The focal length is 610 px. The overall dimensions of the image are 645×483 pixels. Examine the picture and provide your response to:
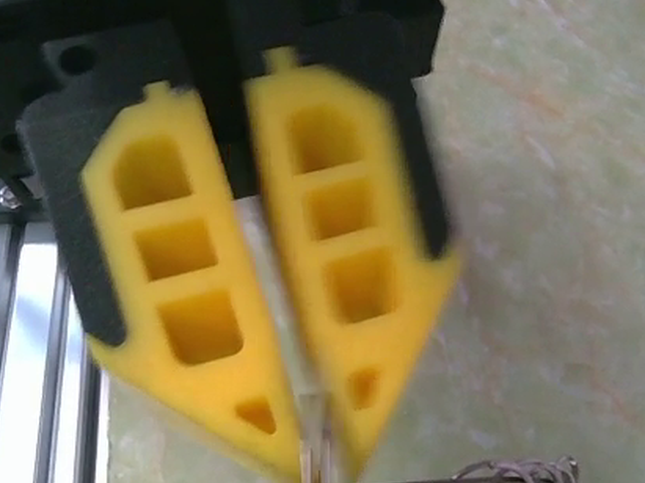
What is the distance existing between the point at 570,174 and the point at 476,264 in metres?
0.098

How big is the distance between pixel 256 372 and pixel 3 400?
26.1cm

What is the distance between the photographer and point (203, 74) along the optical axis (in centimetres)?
11.8

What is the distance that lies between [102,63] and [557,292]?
30.5 cm

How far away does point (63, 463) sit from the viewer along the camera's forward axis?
0.914 feet

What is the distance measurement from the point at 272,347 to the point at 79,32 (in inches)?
2.40

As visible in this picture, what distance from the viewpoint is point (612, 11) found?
1.619 feet

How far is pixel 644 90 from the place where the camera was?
444 mm

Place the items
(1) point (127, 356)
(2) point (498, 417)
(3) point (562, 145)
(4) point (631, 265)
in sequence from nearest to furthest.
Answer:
1. (1) point (127, 356)
2. (2) point (498, 417)
3. (4) point (631, 265)
4. (3) point (562, 145)

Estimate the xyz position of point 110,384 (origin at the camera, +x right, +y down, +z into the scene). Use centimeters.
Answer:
(-10.6, 7.2, 29.9)

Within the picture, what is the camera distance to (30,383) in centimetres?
29.9

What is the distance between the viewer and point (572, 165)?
39.9 centimetres

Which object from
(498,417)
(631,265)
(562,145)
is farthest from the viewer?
(562,145)

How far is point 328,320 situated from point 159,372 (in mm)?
26

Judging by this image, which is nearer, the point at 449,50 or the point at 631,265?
the point at 631,265

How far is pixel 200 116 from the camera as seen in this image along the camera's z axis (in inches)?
3.69

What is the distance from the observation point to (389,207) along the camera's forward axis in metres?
0.094

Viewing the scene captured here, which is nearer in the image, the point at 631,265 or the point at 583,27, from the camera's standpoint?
the point at 631,265

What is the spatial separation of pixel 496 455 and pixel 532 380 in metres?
0.046

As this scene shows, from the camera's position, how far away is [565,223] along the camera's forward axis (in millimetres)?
372

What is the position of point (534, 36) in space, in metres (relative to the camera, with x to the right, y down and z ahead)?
(0.159, -0.153, 0.470)

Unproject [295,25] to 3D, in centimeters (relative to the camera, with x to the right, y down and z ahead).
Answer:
(-0.4, -3.3, 9.7)

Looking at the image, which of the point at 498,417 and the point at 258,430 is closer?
the point at 258,430
